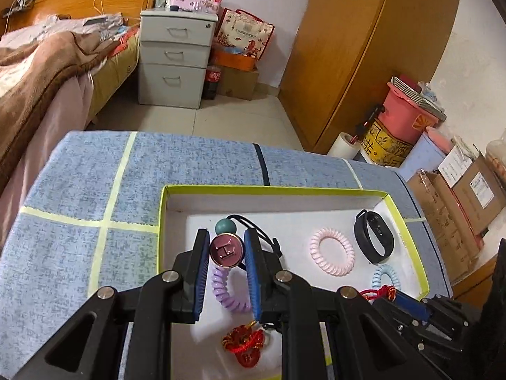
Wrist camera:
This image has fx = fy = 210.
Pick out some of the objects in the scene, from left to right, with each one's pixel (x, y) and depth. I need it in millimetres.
- gray drawer cabinet: [175, 47]; 929 mm
- pink spiral hair tie: [219, 276]; 148 mm
- red knotted pendant: [246, 344]; 96 mm
- pink spiral hair tie: [329, 268]; 169 mm
- black fitness band: [365, 218]; 203 mm
- light blue spiral hair tie: [387, 269]; 175 mm

